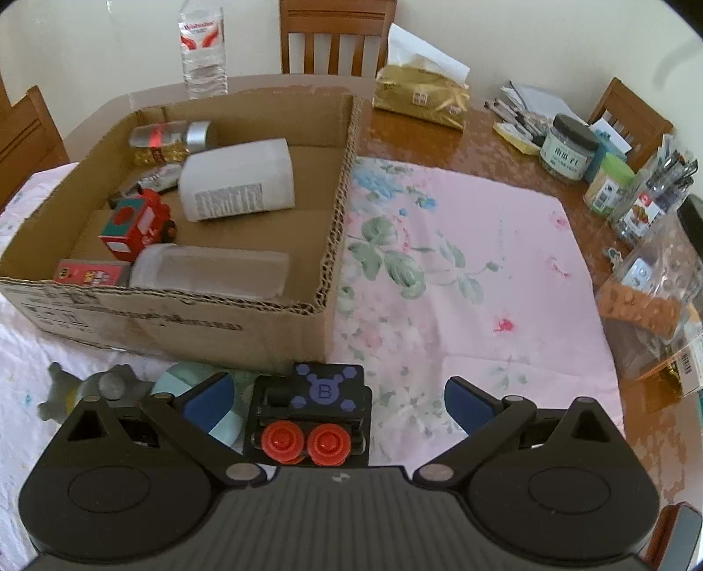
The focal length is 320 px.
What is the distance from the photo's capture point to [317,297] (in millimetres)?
134

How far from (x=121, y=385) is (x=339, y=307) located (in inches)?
5.90

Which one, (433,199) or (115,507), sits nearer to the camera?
(115,507)

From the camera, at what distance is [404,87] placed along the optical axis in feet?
1.195

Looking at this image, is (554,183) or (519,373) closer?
(519,373)

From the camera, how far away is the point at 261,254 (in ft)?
0.539

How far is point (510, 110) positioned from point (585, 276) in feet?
1.181

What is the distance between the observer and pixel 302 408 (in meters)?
0.148

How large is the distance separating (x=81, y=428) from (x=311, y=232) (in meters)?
0.199

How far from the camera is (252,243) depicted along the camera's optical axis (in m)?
0.228

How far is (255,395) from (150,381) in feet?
0.248

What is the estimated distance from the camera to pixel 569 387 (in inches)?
7.59

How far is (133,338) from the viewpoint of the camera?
16.6cm

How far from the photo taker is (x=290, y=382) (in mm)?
157

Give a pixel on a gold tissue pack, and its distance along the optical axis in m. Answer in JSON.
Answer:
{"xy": [420, 99], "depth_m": 0.371}

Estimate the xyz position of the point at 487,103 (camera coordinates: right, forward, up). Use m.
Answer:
(0.263, 0.463, 0.352)

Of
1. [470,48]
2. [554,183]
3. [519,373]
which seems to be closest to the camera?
[519,373]

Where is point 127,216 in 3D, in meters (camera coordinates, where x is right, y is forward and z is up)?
(-0.140, 0.177, 0.056)
